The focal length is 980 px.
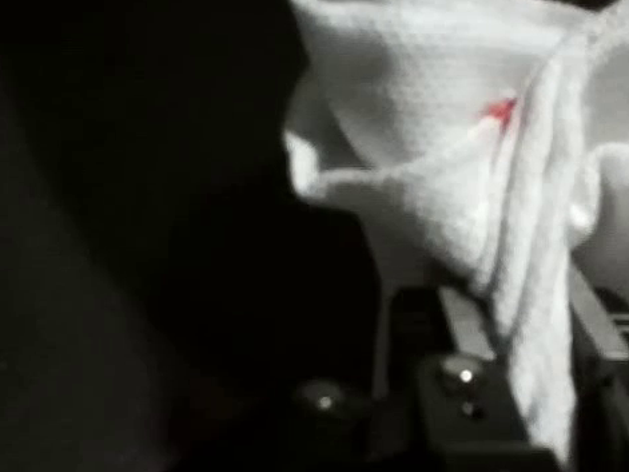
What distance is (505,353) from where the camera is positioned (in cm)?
14.3

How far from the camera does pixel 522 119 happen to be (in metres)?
0.15

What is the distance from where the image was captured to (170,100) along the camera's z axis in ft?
0.65

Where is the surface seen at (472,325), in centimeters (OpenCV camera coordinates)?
(2.3, 1.3, 14.5)

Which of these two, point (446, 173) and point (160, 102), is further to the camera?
point (160, 102)

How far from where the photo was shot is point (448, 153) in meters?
0.15

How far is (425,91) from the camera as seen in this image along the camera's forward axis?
0.15 metres

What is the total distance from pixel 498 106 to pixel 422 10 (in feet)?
0.06

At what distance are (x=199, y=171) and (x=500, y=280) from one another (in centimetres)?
8.3

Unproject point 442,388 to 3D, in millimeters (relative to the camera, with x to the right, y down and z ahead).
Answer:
(16, 20, 126)

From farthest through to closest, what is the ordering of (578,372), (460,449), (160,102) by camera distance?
1. (160,102)
2. (578,372)
3. (460,449)

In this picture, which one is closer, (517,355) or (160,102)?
(517,355)

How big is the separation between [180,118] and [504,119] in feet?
0.24

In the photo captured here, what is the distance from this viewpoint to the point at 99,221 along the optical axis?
0.703ft

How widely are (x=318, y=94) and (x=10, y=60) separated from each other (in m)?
0.07

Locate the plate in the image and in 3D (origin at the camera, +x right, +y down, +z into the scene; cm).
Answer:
(104, 2), at (-4.0, -4.5, 18.7)

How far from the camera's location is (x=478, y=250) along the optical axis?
0.15 m

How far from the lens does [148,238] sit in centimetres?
21.7
